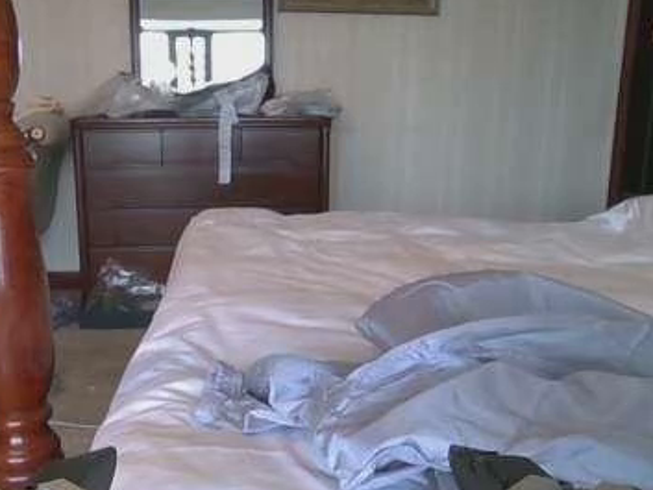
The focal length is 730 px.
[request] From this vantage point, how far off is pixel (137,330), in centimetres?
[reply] about 306.7 centimetres
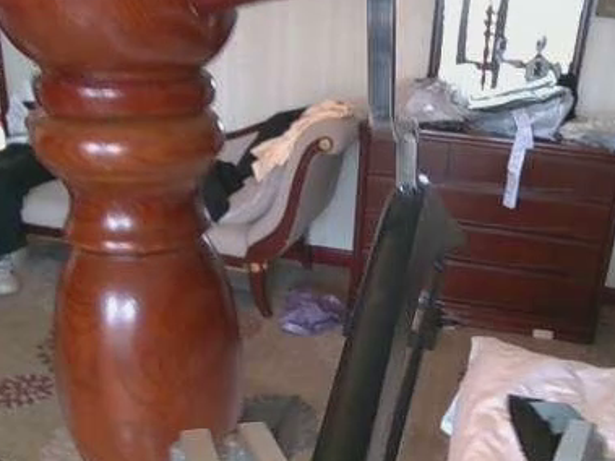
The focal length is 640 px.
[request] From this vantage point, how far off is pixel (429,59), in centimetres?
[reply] about 311.5 centimetres
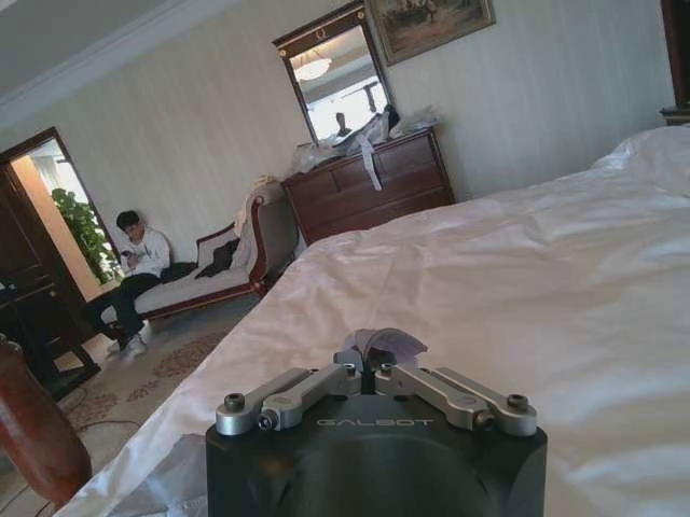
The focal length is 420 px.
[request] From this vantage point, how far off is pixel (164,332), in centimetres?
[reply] about 380.3 centimetres
